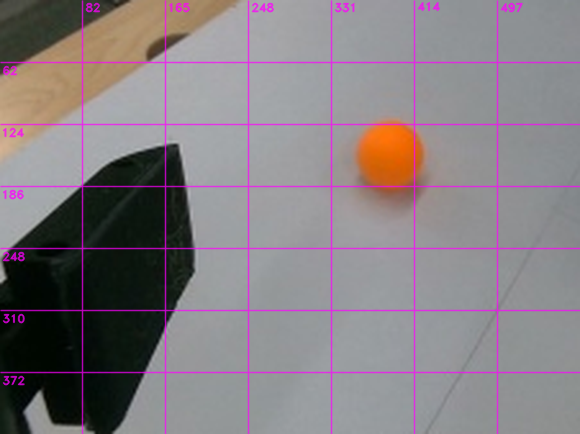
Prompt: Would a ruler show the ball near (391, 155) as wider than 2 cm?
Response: Yes

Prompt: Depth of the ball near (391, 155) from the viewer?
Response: 31.6 cm

